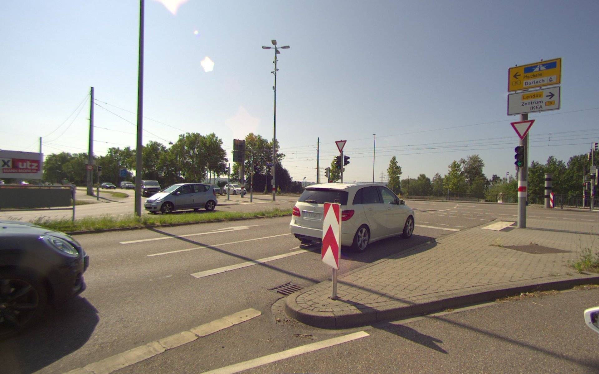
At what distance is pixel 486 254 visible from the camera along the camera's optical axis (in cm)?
632

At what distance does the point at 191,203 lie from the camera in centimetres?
1703

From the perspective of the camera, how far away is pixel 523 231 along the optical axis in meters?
10.3

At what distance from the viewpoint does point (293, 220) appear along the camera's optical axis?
717cm

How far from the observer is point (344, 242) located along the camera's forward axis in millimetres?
6502

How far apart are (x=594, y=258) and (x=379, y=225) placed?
4.04 meters

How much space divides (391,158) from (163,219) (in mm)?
56136

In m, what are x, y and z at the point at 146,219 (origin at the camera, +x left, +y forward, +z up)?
(5.20, 10.30, -0.99)

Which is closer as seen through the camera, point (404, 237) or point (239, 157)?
point (404, 237)

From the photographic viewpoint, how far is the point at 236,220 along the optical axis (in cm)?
1175

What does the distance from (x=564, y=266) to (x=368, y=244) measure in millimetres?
3661

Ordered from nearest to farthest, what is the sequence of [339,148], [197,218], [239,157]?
[197,218], [339,148], [239,157]

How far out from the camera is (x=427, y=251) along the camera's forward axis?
6.44 meters

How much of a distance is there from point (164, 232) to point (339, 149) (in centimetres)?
1240

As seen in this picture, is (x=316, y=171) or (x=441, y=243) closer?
(x=441, y=243)

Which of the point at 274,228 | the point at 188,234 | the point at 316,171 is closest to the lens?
the point at 188,234

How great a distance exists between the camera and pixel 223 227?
9.92 m

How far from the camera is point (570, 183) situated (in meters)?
63.0

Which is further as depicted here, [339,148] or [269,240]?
[339,148]

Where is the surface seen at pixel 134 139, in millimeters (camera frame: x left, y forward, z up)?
(5481, 10056, 1582)

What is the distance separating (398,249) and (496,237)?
292cm

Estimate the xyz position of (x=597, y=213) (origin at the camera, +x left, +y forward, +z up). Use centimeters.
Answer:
(-1601, 1660, -128)

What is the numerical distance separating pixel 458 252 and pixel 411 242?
1.69 meters
